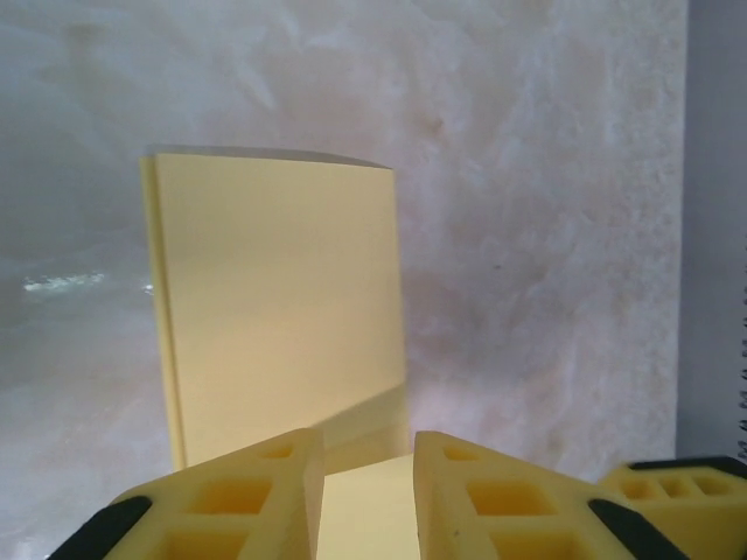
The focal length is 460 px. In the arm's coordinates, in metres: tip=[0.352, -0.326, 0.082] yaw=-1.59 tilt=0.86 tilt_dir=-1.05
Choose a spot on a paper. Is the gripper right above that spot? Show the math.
Paper: pixel (280, 305)
Going straight down, the gripper lands at: (218, 385)
Gap right in the picture ~ 0.023 m
Gap up in the picture ~ 0.023 m
Picture right, in the arm's axes = (cos(yaw), sin(yaw)) = (cos(-1.59), sin(-1.59)) = (-0.019, -1.000)
Picture up, in the arm's axes = (-sin(yaw), cos(yaw)) = (1.000, -0.019)
Move = gap right * picture right + gap up * picture up = 0.023 * (-0.019, -1.000) + 0.023 * (1.000, -0.019) = (0.023, -0.023) m
New position = tip + move = (0.352, -0.326) + (0.023, -0.023) = (0.375, -0.349) m
Distance to move = sqrt(0.023**2 + (-0.023)**2) = 0.033 m
Lined up (within 0.02 m)? 0.033 >= 0.02, so no
